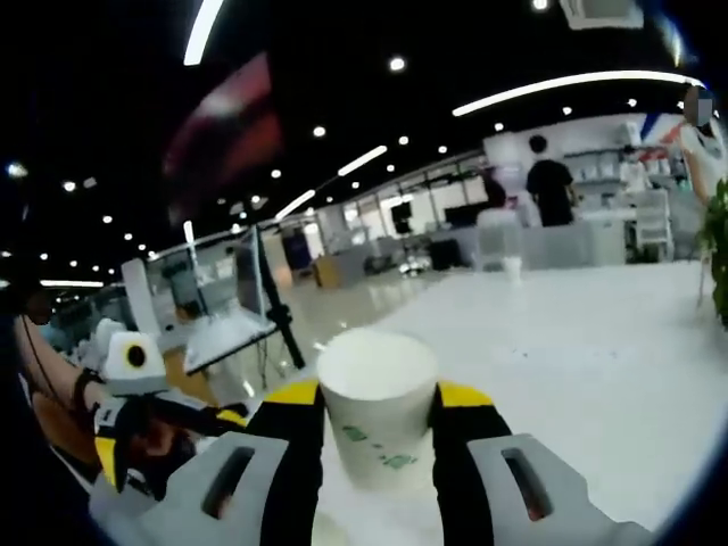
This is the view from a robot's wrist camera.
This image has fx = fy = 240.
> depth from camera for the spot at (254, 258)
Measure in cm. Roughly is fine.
Roughly 53cm
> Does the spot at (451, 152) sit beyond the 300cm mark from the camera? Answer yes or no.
Yes
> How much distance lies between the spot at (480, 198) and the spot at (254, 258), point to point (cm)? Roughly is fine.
Roughly 548cm
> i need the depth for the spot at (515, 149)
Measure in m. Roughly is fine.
Roughly 3.67m
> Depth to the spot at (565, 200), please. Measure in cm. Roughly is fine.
Roughly 164cm
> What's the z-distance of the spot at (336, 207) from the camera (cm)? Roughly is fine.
Roughly 568cm
